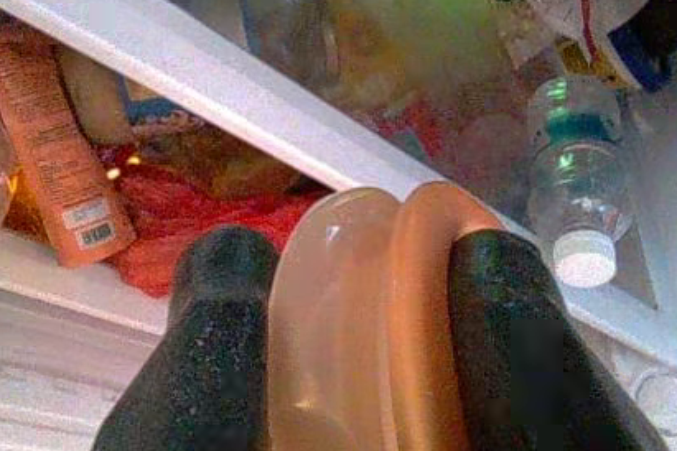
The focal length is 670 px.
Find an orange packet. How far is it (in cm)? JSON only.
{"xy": [51, 152], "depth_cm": 36.6}
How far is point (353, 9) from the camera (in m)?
0.408
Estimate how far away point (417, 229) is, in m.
0.091
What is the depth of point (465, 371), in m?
0.071
